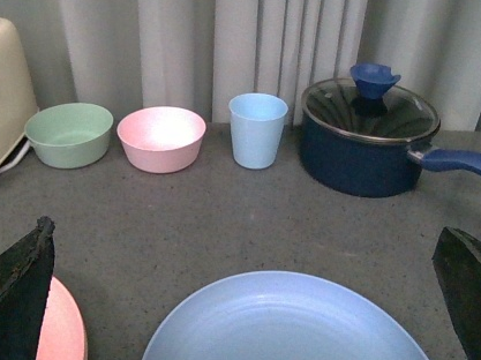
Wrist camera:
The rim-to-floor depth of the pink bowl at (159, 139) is 0.040 m.
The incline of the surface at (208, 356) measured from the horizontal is 9°.
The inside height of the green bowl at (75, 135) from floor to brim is 0.036 m.
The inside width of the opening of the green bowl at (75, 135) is 0.113 m.
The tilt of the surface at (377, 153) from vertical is 1°.
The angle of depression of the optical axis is 36°.
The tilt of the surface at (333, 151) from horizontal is 88°.
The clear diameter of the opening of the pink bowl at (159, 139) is 0.111 m.
